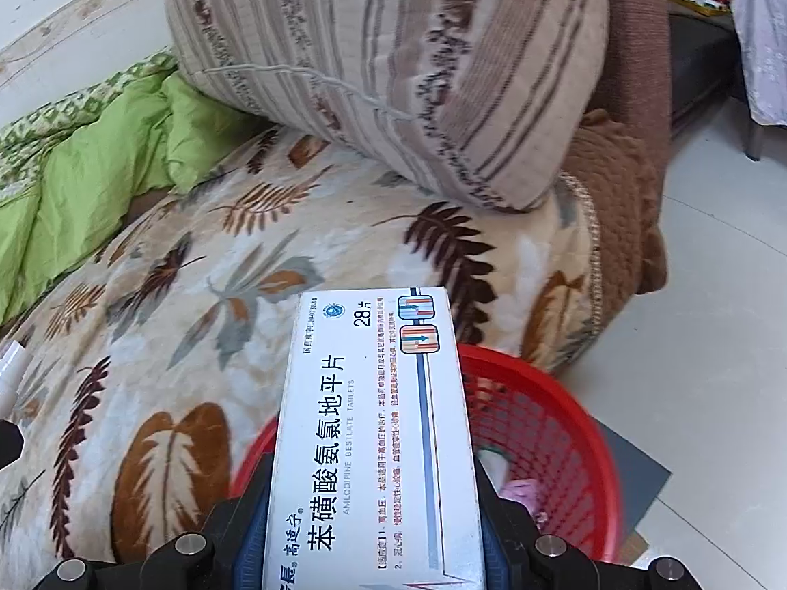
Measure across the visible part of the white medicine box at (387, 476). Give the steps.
True span ≈ 5.1 cm
Opposite edges: (271, 476), (476, 476)
Span in the image = 476 - 271 = 205 px
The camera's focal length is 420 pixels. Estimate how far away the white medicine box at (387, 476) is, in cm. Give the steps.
Distance from the camera = focal length · true span / span in the image = 420 · 5.1 / 205 = 10.4 cm
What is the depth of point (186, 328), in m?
0.370
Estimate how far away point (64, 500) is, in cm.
27.4
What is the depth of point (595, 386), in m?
0.656
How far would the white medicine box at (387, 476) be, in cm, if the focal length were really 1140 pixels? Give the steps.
Distance from the camera = focal length · true span / span in the image = 1140 · 5.1 / 205 = 28.4 cm
